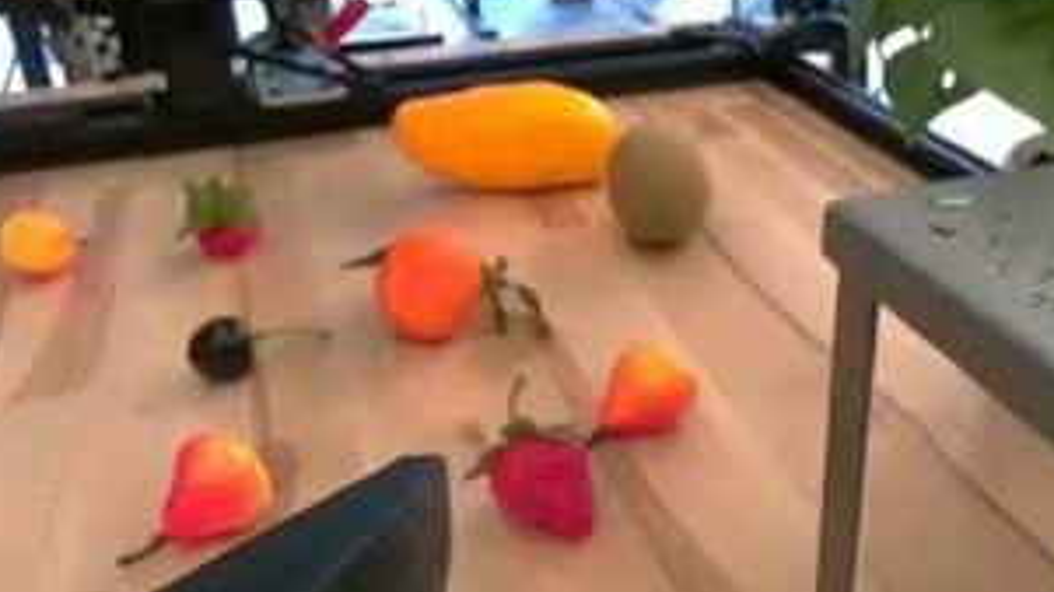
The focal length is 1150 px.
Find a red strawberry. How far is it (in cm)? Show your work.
Pixel: (537, 471)
Edge pixels: (501, 434), (592, 526)
Apparent size = √((592 − 501)² + (526 − 434)²) = 129 px
Actual size ≈ 4.0 cm
Depth = focal length × actual size / apparent size = 1150 × 4.0 / 129 = 35.7 cm
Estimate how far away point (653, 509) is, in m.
0.364
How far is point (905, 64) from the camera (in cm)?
34.7
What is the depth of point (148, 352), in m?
0.460
